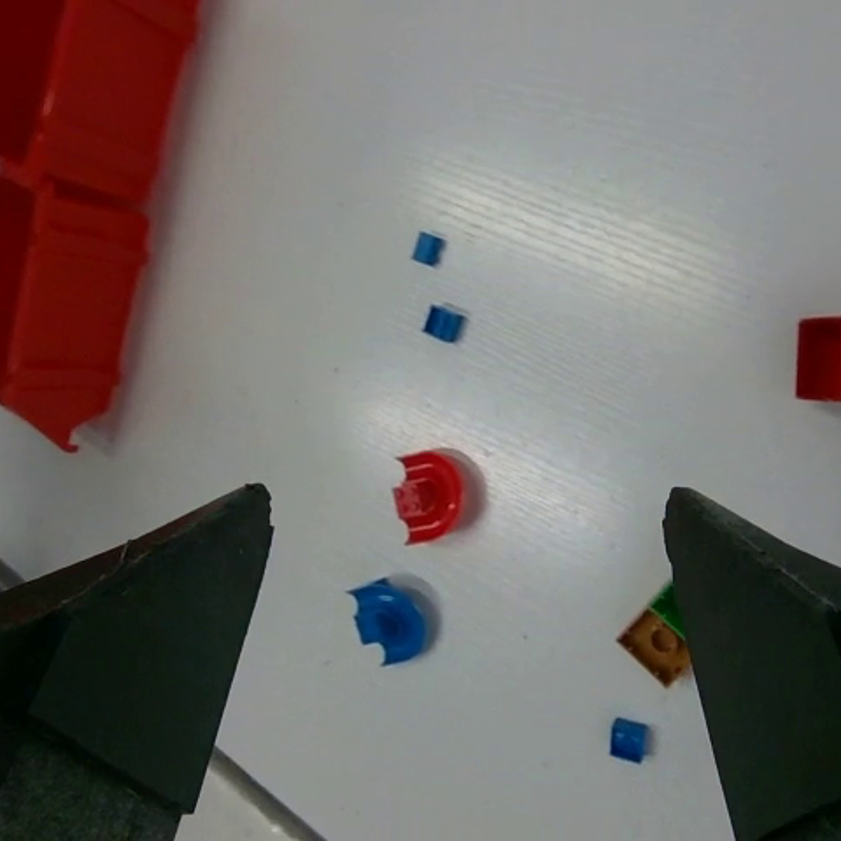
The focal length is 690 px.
Input: If a horizontal line swept down the image from its top edge, which would it touch first, the blue rounded arch at (388, 621) or the red rounded arch at (433, 494)?
Output: the red rounded arch
Input: If the arm adds an item to the left end of the row formed by the small orange block at (656, 642) and the red rounded arch at (433, 494), which one does it go next to, the red rounded arch at (433, 494) or the small orange block at (656, 642)?
Output: the red rounded arch
Input: Rotate the picture 270 degrees clockwise. Does the blue rounded arch at (388, 621) end up above or below the small orange block at (656, 642)?
Output: below
Input: Quick one, camera's view: which side of the blue rounded arch at (388, 621) is closer to the gripper, left or right?
Output: right
